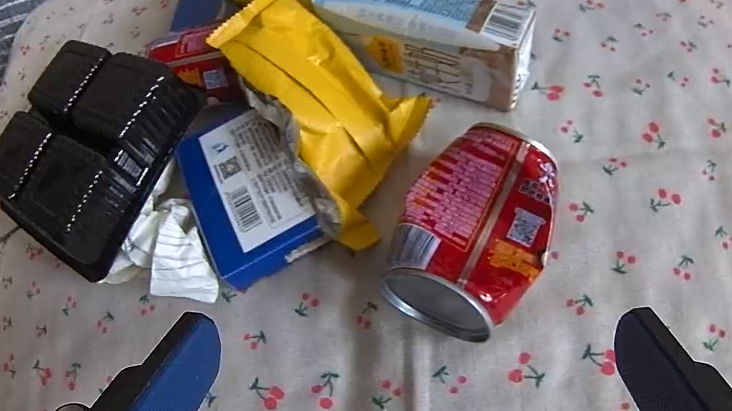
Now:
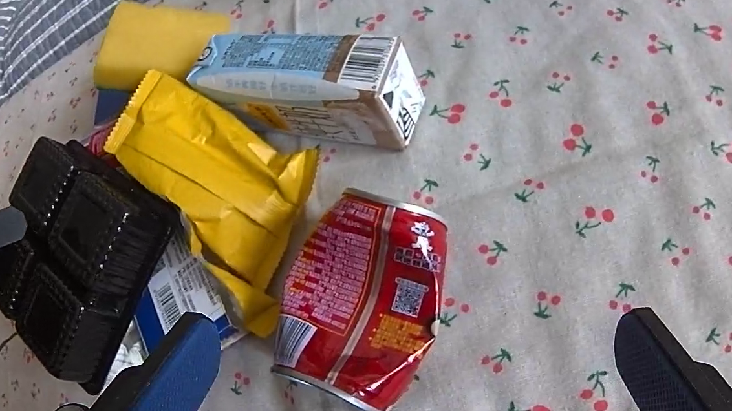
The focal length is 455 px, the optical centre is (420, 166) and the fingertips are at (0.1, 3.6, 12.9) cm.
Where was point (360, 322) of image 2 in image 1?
[479, 241]
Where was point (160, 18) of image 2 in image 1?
out of view
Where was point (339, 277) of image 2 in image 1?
[460, 200]
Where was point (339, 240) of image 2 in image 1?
[470, 164]
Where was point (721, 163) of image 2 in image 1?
out of view
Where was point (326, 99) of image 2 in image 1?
[464, 46]
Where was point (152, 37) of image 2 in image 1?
out of view
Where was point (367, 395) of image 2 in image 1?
[490, 305]
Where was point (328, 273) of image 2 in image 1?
[450, 194]
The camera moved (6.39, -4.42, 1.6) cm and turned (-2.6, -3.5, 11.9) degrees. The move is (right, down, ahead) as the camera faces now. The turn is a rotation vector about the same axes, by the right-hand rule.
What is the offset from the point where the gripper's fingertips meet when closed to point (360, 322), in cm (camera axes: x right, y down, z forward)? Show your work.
Same point in image 1: (479, 241)
Lens distortion: small
Without the rotation = (479, 241) rotated by (2.6, 3.5, -11.9) degrees = (519, 204)
Shift in x = 519 - 360 = 159 px
Pixels from centre = 519 - 420 = 99 px
Depth = (focal length * move right - pixels from centre * move ahead) / shift = (455 * 6.39 - 99 * 1.6) / 159 = (2907.45 - 158.4) / 159 = 2749.05 / 159 = 17.3 cm
Right of the camera ~ -2.4 cm
Down from the camera ~ 6.2 cm
From the fingertips = (right, down, depth) - fingertips = (-2.4, 6.2, 17.3) - (0.1, 3.6, 12.9) = (-2.5, 2.6, 4.4) cm
Between the fingers? no
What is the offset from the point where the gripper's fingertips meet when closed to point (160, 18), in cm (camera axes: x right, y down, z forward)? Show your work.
Same point in image 1: out of view, so can't triangulate
Depth ~ 25.7 cm
Right of the camera ~ -17.5 cm
Down from the camera ~ -9.9 cm
From the fingertips = (right, down, depth) - fingertips = (-17.5, -9.9, 25.7) - (0.1, 3.6, 12.9) = (-17.6, -13.5, 12.8) cm
Between the fingers? no
